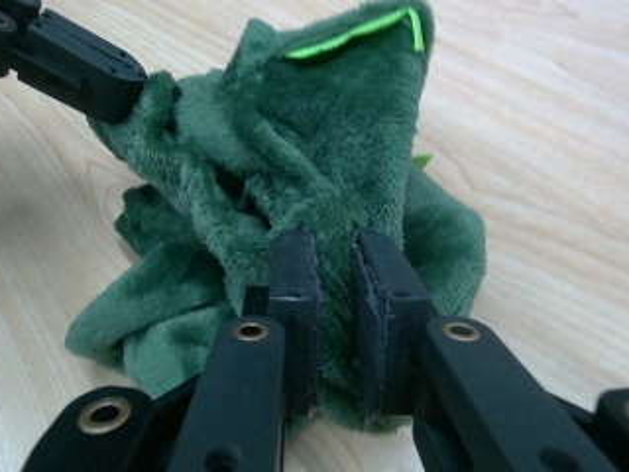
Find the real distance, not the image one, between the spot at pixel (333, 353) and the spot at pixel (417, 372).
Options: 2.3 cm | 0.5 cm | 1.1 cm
2.3 cm
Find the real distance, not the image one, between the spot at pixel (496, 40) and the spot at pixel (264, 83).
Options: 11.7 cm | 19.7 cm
19.7 cm
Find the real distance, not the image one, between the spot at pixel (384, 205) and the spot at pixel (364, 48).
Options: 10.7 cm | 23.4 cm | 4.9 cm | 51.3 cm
4.9 cm
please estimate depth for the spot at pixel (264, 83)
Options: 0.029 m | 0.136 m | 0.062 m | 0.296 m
0.136 m
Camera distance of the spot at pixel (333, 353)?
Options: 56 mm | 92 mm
92 mm
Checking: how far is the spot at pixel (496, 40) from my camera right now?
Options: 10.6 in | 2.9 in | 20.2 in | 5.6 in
10.6 in
